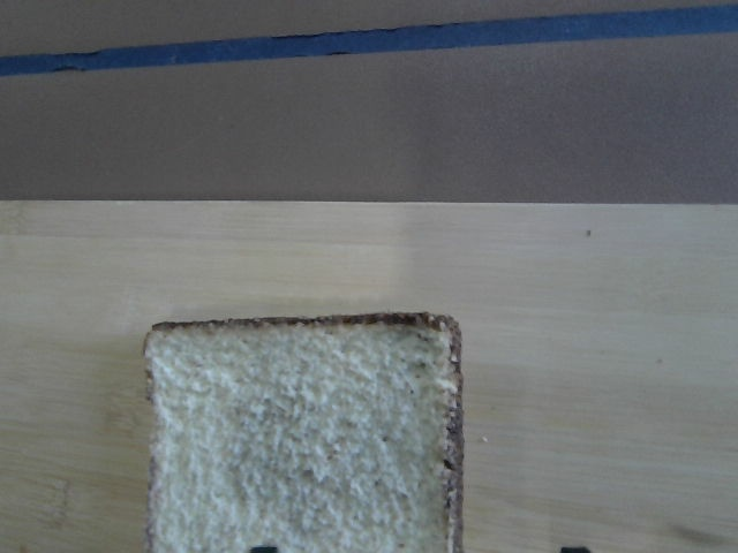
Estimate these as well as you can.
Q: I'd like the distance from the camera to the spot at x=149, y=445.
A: 0.198 meters
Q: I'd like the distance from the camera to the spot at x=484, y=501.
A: 0.169 meters
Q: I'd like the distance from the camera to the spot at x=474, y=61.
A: 0.203 meters
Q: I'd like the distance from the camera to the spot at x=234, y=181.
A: 0.219 meters
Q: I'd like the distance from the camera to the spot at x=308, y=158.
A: 0.213 meters
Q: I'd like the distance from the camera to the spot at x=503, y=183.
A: 0.193 meters
